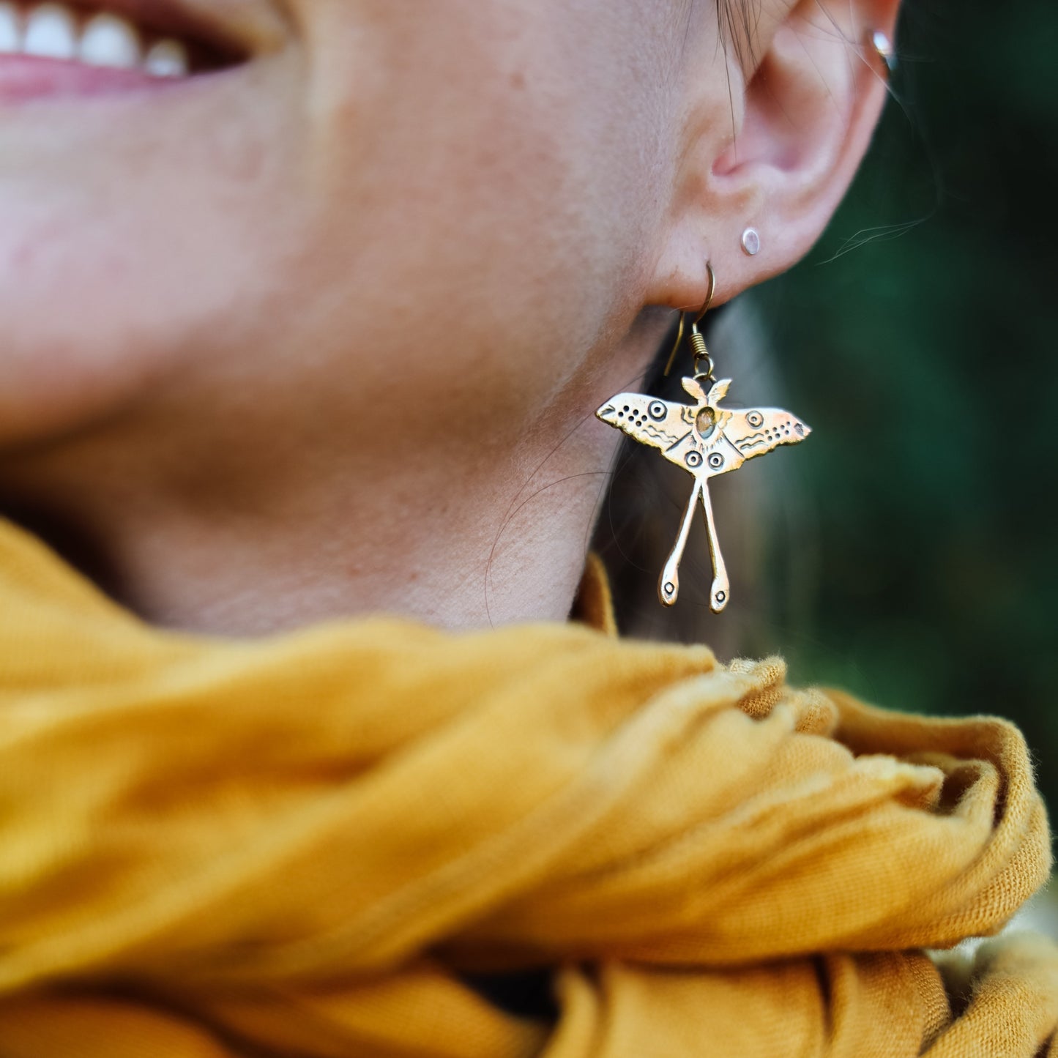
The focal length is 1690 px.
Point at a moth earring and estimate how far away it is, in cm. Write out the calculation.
Position in the image: (701, 442)
Endpoints: (706, 264), (713, 611)
Apparent span = √((713 − 706)² + (611 − 264)²) = 347 px
True span ≈ 4.9 cm
Distance = focal length × true span / apparent span = 1690 × 4.9 / 347 = 23.9 cm
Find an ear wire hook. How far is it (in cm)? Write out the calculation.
Position in the image: (695, 332)
Endpoints: (668, 377), (712, 266)
Apparent span = √((712 − 668)² + (377 − 266)²) = 119 px
True span ≈ 1.8 cm
Distance = focal length × true span / apparent span = 1690 × 1.8 / 119 = 25.6 cm
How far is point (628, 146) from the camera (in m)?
0.22
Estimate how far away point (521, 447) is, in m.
0.22
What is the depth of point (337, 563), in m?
0.21
